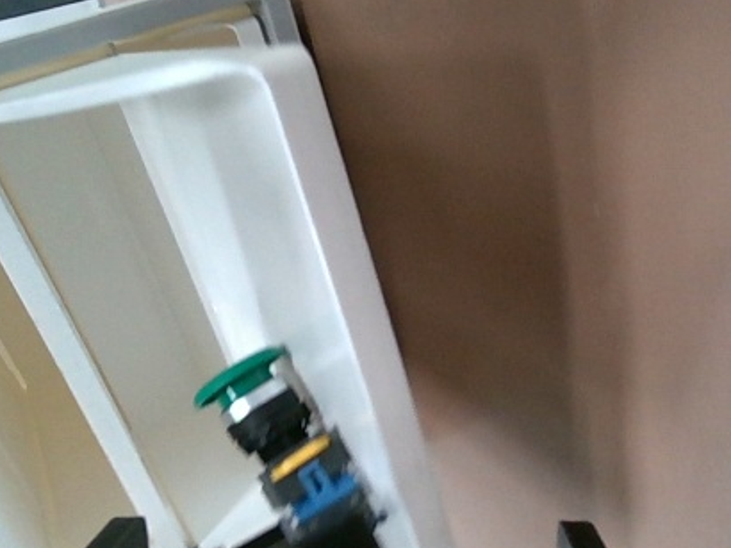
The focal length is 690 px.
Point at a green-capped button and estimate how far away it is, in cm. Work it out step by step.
Position in the image: (245, 373)
Opposite edges: (201, 406), (284, 348)
Size in pixels = √((284 - 201)² + (406 - 348)²) = 101 px
Actual size ≈ 3.8 cm
Distance from the camera = focal length × actual size / size in pixels = 690 × 3.8 / 101 = 26.0 cm
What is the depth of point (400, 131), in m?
0.290
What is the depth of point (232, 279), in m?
0.317
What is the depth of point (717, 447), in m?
0.206
